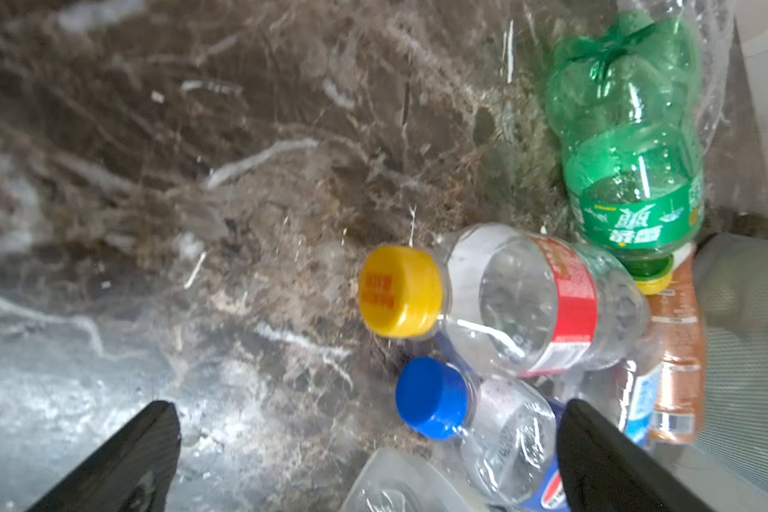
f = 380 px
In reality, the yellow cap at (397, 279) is 3.0 centimetres wide.
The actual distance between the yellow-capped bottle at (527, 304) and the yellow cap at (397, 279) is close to 5.4 centimetres.
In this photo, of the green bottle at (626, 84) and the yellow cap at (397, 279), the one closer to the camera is the yellow cap.
